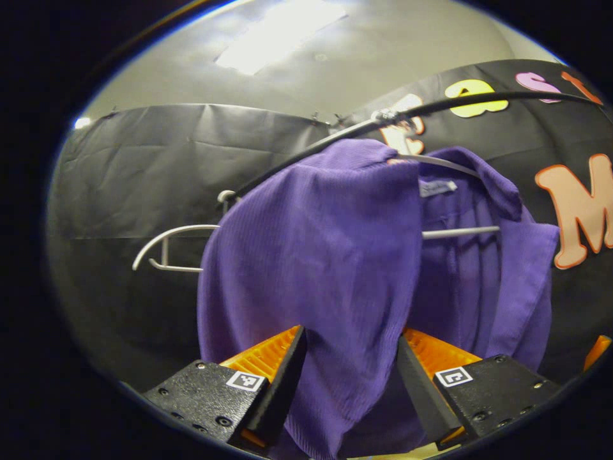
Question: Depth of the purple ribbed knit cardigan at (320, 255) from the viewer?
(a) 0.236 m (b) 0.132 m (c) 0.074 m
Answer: (b) 0.132 m

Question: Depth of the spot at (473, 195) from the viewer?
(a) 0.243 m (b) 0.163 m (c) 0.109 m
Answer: (b) 0.163 m

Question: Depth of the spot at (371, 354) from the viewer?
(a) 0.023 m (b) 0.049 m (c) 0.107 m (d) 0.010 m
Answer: (c) 0.107 m

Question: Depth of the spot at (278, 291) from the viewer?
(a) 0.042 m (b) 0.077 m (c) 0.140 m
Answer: (c) 0.140 m

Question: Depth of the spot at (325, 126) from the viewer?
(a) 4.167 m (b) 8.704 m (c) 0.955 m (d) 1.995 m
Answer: (c) 0.955 m

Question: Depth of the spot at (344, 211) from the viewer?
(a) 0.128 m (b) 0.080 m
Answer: (a) 0.128 m

